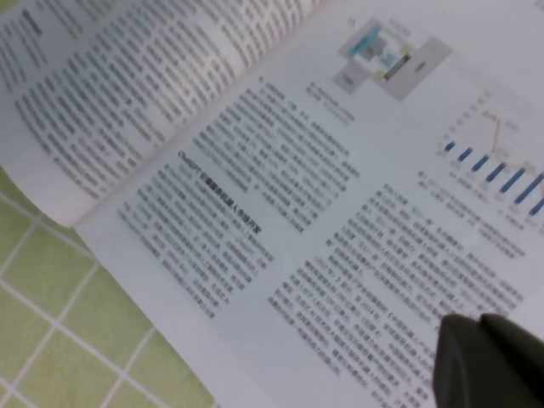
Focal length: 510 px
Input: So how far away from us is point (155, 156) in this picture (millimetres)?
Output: 285 millimetres.
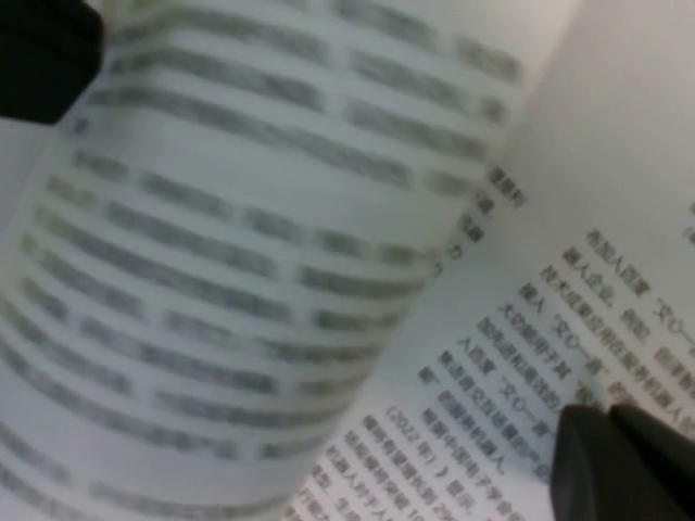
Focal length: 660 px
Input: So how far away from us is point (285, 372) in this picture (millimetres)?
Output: 131 millimetres.
